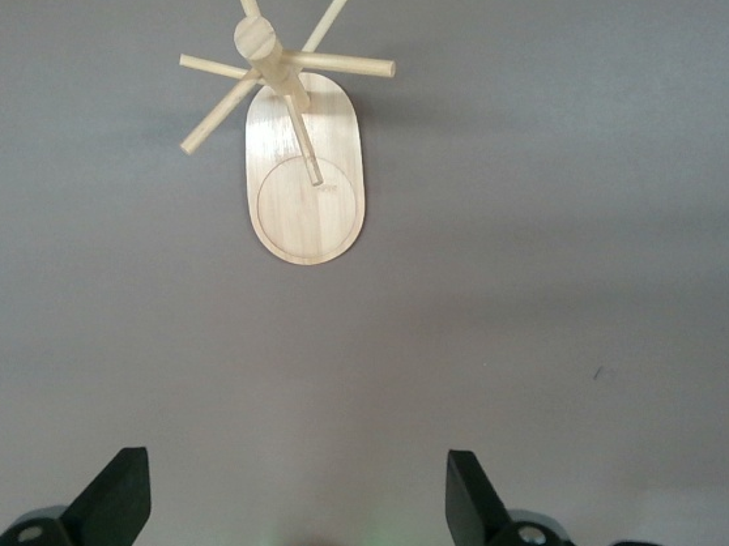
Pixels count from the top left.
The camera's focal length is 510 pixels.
[INFO] measured fingertip distance to the rack seen at [301, 141] (m): 0.322
